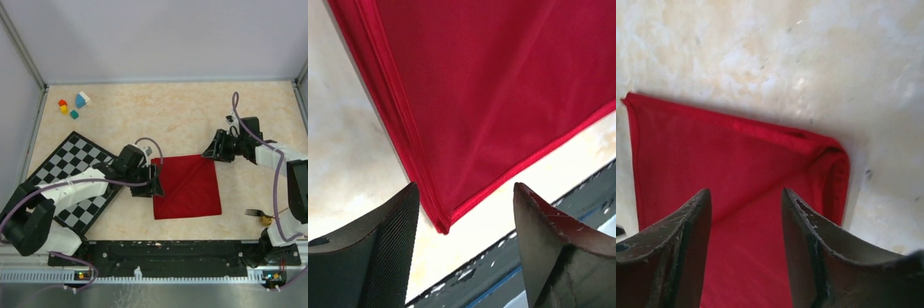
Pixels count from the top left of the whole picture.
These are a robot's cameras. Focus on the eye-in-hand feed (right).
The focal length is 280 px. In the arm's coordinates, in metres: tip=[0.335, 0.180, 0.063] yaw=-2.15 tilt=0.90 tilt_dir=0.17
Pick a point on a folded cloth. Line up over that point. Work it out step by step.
Folded cloth: pixel (738, 151)
Going straight down, the gripper lands at: (790, 174)
Offset right in the image ≈ -0.048 m
Offset up in the image ≈ 0.008 m
Image right, in the arm's axes = (cos(yaw), sin(yaw)) = (cos(-2.15), sin(-2.15)) = (-0.547, -0.837)
Image up, in the arm's axes = (-sin(yaw), cos(yaw)) = (0.837, -0.547)
Move = offset right × image right + offset up × image up = -0.048 × (-0.547, -0.837) + 0.008 × (0.837, -0.547) = (0.033, 0.036) m
Goal = tip + move = (0.335, 0.180) + (0.033, 0.036) = (0.368, 0.216) m
Length of the move = √(0.033² + 0.036²) = 0.049 m
Lined up before moving (within 0.02 m)? 0.049 ≥ 0.02, so no
